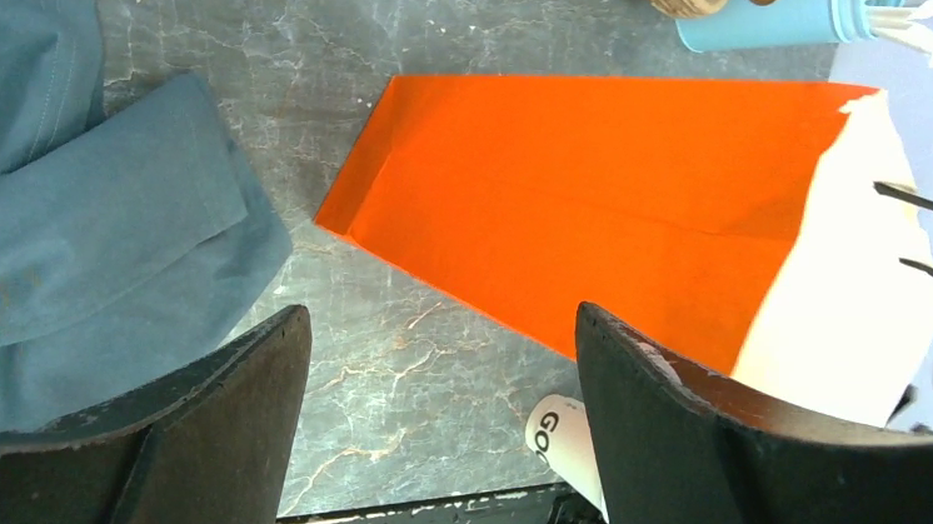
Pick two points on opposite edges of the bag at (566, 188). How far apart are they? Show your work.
Physical size ≈ 28.9 cm
Endpoints: (356, 142), (901, 263)
Size in the image = sqrt((901 - 356)^2 + (263 - 142)^2) = 558 px
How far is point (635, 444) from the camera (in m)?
0.101
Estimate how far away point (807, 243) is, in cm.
14.5
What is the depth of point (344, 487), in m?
0.406
